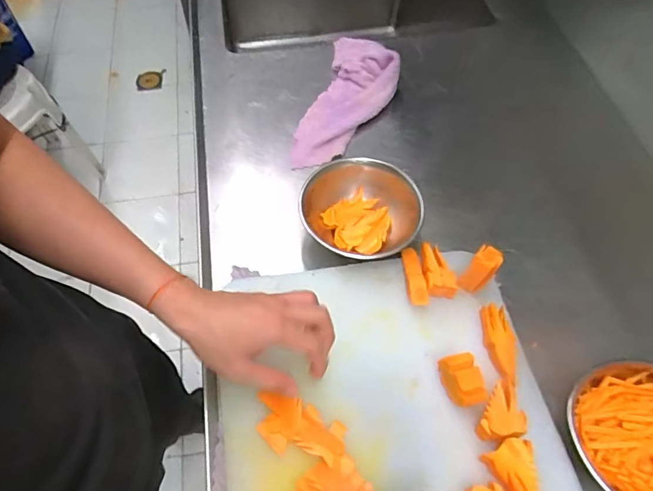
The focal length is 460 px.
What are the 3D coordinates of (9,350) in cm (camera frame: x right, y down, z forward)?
(-19.5, 6.4, 26.5)

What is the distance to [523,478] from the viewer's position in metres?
0.457

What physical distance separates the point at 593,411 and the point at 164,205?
1.553 meters

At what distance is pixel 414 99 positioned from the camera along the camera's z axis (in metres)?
0.806

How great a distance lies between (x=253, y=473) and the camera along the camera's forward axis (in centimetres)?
48.7

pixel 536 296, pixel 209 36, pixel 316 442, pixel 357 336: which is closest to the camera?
pixel 316 442

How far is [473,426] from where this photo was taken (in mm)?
509

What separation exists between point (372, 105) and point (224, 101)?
0.868 ft

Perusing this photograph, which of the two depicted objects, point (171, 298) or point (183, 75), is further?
point (183, 75)

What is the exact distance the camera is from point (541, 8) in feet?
3.236

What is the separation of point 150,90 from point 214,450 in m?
1.960

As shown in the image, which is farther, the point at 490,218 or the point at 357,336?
the point at 490,218

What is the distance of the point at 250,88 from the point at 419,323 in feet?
1.664

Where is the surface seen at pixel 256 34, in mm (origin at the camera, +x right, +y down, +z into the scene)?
(-212, -632, 1356)

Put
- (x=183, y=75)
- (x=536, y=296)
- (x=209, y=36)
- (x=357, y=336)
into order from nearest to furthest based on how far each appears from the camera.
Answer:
(x=357, y=336), (x=536, y=296), (x=209, y=36), (x=183, y=75)

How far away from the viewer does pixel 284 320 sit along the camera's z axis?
0.424 metres

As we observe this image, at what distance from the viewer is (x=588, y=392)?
1.691 feet

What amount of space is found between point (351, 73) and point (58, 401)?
0.666 m

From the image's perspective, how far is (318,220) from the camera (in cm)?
64.7

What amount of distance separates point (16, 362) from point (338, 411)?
0.337m

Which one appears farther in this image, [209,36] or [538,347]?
[209,36]

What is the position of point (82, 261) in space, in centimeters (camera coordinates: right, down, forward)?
(-22.2, 1.4, 39.8)

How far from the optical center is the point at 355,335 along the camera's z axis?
547 millimetres
